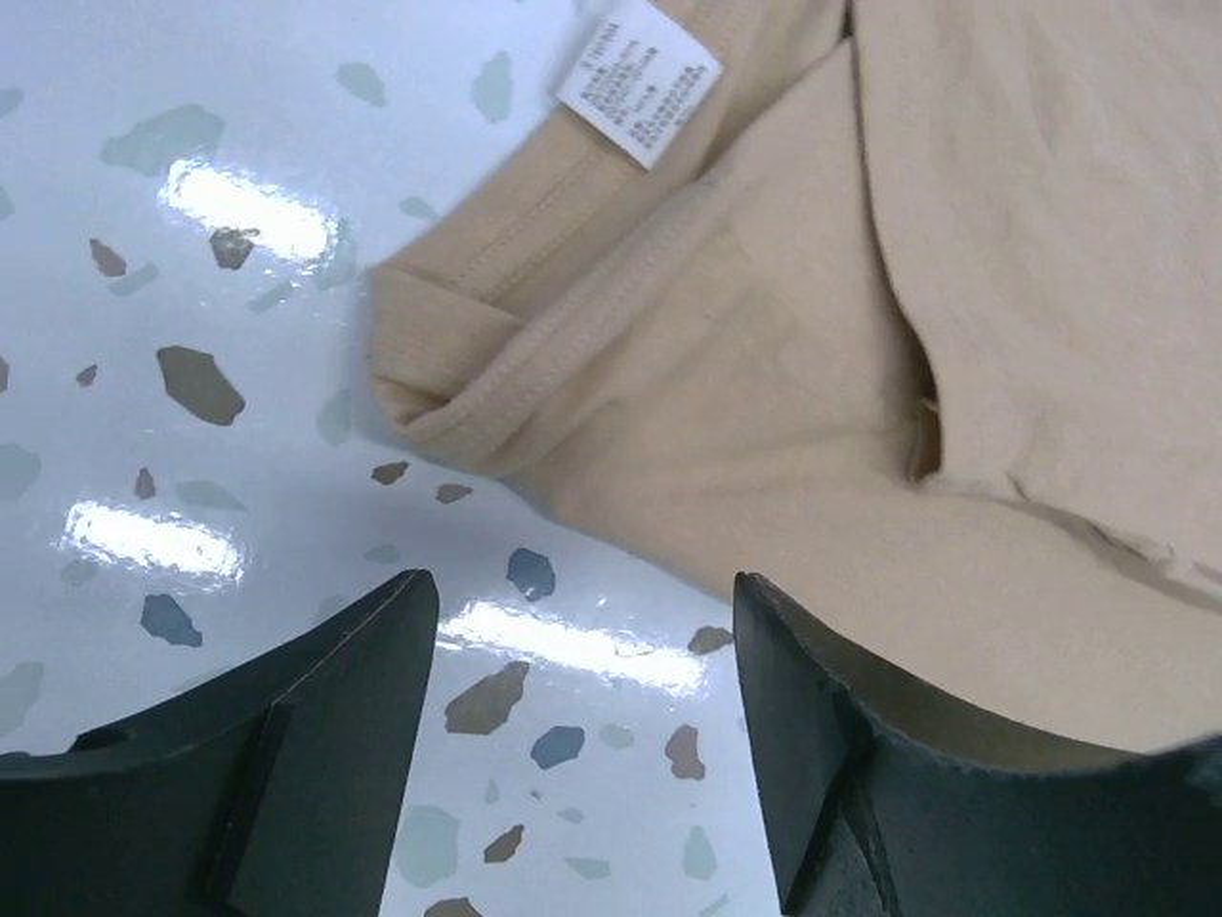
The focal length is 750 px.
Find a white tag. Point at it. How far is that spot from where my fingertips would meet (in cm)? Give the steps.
Where the fingertips would meet: at (582, 587), depth ≈ 14.8 cm
White tag: at (642, 75), depth ≈ 18.8 cm
Forward = object depth − fingertip depth = 18.8 − 14.8 = 4.0 cm
Right of the fingertips ≈ 1.3 cm
Down from the fingertips ≈ -12.3 cm
Distance = √(forward² + right² + down²) = √(4.0² + 1.3² + (-12.3)²) = 13.0 cm
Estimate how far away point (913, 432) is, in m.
0.234
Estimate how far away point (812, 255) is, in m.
0.216
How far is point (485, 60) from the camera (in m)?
0.180
